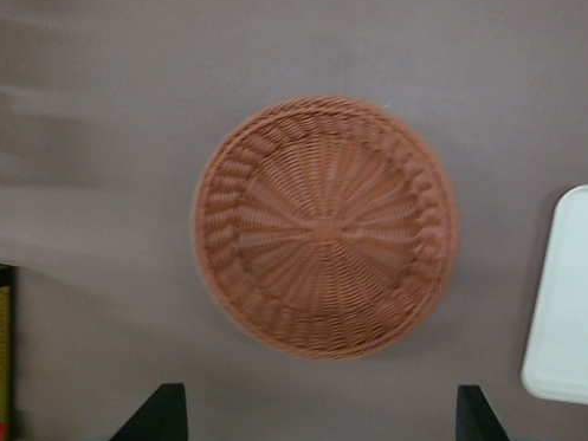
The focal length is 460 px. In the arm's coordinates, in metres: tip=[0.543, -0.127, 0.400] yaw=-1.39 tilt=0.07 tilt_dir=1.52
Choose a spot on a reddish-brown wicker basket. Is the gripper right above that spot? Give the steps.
Reddish-brown wicker basket: at (325, 220)
Going straight down, the gripper lands at: (368, 239)
Gap right in the picture ~ -0.050 m
Gap up in the picture ~ 0.022 m
Picture right, in the arm's axes = (cos(yaw), sin(yaw)) = (cos(-1.39), sin(-1.39)) = (0.180, -0.984)
Picture up, in the arm's axes = (-sin(yaw), cos(yaw)) = (0.984, 0.180)
Move = gap right * picture right + gap up * picture up = -0.050 * (0.180, -0.984) + 0.022 * (0.984, 0.180) = (0.013, 0.053) m
New position = tip + move = (0.543, -0.127) + (0.013, 0.053) = (0.556, -0.074) m
Distance to move = sqrt(0.013**2 + 0.053**2) = 0.055 m
Lined up (within 0.02 m)? 0.055 >= 0.02, so no
